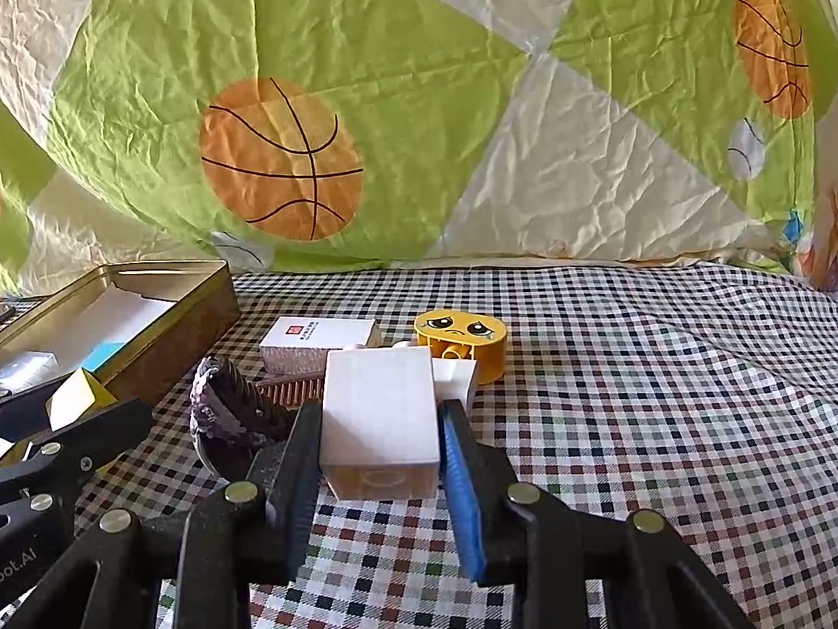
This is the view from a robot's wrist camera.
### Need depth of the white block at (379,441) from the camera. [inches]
Close to 4.2 inches.

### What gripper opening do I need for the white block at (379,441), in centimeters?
I'd say 3.1 centimeters.

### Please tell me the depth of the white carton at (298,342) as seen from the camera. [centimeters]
The depth is 28.6 centimeters.

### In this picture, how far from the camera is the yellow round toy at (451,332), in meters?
Close to 0.270 meters.

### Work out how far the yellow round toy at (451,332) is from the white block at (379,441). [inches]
I'd say 6.7 inches.

